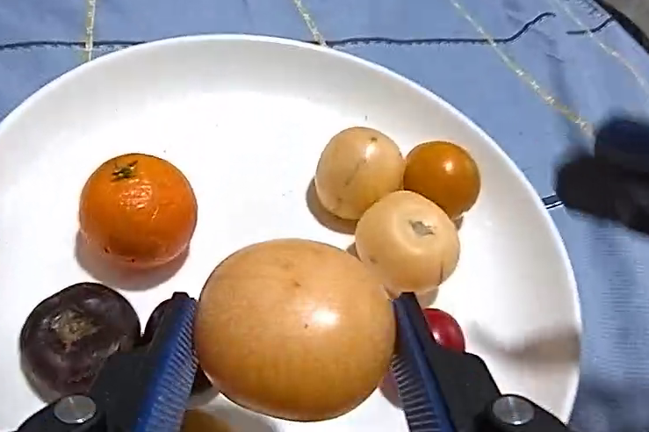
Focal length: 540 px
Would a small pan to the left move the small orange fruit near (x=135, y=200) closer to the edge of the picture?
no

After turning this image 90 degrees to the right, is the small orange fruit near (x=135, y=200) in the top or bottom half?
top

